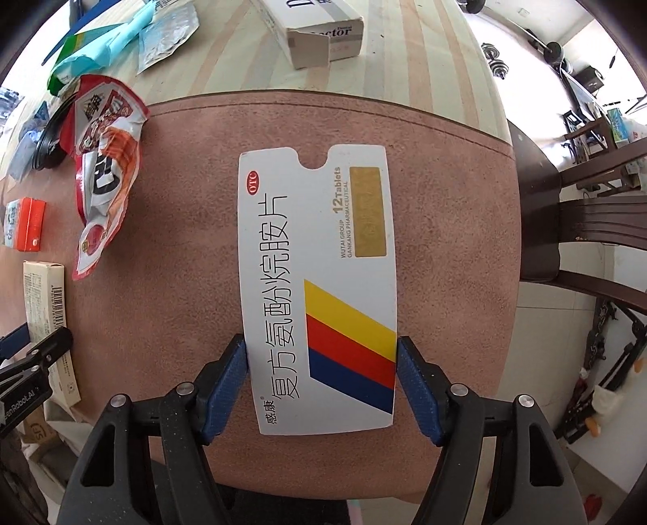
Before I do anything, I need to know how wide the white tablet box is. Measure in mm. A rough figure will do.
Answer: 66 mm.
Guess how far the white tablet box is from the lens. Measure in mm. A rough figure will do.
Answer: 96 mm.
